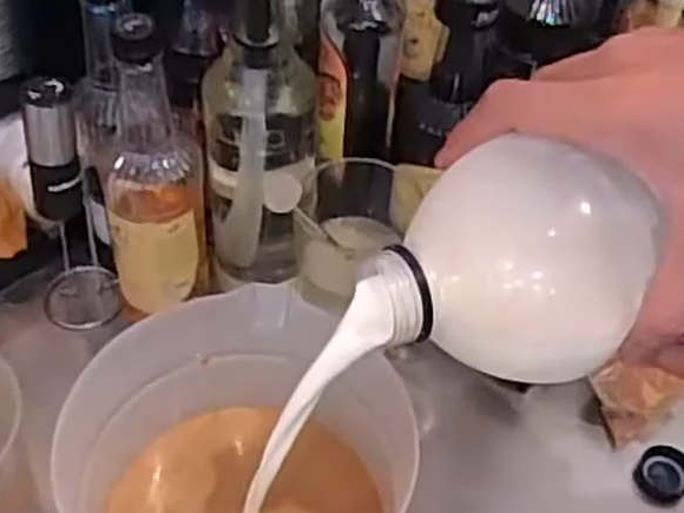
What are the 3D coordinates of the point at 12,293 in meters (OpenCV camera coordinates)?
(-0.273, 0.030, 0.769)

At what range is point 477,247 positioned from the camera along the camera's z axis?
378 millimetres

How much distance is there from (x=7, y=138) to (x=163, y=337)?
387mm

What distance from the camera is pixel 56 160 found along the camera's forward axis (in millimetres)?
639

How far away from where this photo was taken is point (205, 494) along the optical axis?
0.484 meters

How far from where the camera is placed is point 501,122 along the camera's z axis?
0.391 m

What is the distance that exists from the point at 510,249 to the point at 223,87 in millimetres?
374

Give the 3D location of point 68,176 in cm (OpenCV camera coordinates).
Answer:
(-19.2, -5.6, 65.1)

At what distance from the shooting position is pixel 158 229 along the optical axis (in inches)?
26.22

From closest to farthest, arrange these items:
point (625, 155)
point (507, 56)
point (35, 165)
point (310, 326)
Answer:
point (625, 155), point (310, 326), point (35, 165), point (507, 56)

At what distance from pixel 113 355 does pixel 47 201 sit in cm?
25.5

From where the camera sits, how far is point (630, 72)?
36.1 centimetres

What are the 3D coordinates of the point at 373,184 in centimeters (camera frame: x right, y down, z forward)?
(2.6, -5.8, 75.1)

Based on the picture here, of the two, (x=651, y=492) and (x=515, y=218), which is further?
(x=651, y=492)

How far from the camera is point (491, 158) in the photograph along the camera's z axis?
1.261 ft

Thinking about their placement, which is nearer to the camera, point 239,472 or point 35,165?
point 239,472

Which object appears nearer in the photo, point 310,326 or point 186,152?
point 310,326

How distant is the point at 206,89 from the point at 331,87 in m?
0.107

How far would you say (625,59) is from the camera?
0.368m

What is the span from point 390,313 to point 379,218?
377mm

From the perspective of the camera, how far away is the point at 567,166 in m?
0.370

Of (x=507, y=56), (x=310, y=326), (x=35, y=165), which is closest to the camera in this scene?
(x=310, y=326)

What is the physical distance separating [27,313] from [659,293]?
55.4 centimetres
